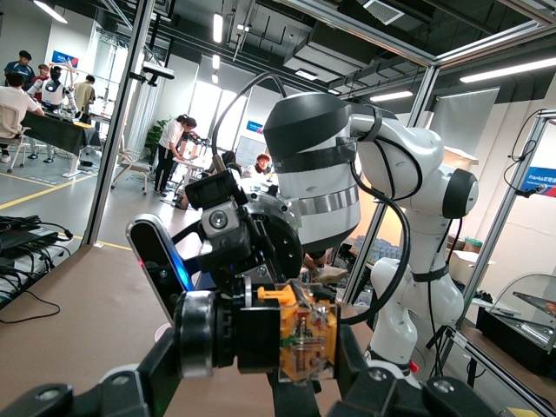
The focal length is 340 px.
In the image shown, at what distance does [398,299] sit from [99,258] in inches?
41.92

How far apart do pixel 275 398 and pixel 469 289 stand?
6.317 feet

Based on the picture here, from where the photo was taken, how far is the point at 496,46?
1274 mm

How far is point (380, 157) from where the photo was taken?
58.5 centimetres

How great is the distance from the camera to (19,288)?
3.068 feet

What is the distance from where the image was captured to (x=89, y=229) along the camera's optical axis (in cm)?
131.5

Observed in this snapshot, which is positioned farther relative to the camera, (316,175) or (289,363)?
(316,175)

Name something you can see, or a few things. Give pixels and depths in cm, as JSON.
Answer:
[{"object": "switch", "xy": [313, 340], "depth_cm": 13.6}]

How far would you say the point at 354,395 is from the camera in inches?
3.89

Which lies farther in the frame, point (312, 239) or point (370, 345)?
point (370, 345)

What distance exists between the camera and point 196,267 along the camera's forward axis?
284mm

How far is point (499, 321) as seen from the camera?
1.78m

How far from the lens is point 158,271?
253 millimetres

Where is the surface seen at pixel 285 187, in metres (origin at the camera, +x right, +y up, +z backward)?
(0.005, 0.029, -0.384)

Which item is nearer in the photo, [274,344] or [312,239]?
[274,344]

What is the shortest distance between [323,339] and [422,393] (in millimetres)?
42

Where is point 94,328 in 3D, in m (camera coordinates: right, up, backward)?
(-0.488, -0.305, -0.873)

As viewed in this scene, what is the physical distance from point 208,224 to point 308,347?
5.09 inches
